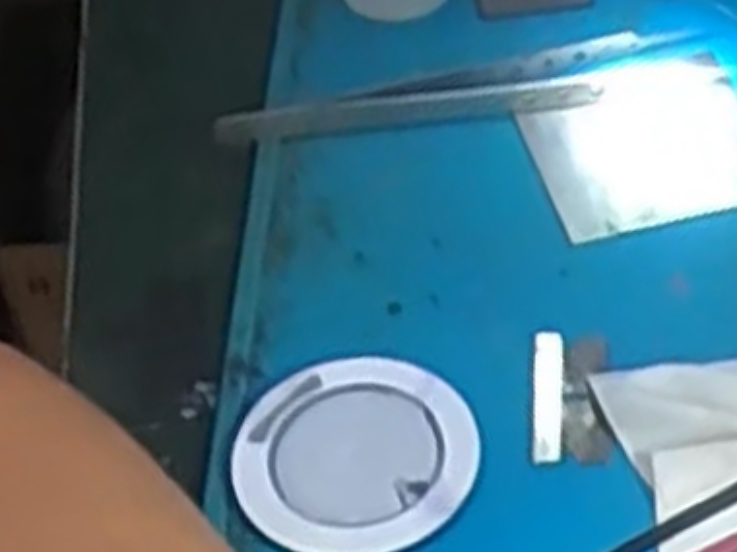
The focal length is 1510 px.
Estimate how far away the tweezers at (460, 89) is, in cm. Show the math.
Edge pixels: (213, 136), (698, 36)
True span across the line of sight ≈ 14.7 cm
Span in the image = √((698 − 213)² + (136 − 36)²) = 495 px
Depth = focal length × true span / span in the image = 1510 × 14.7 / 495 = 44.8 cm
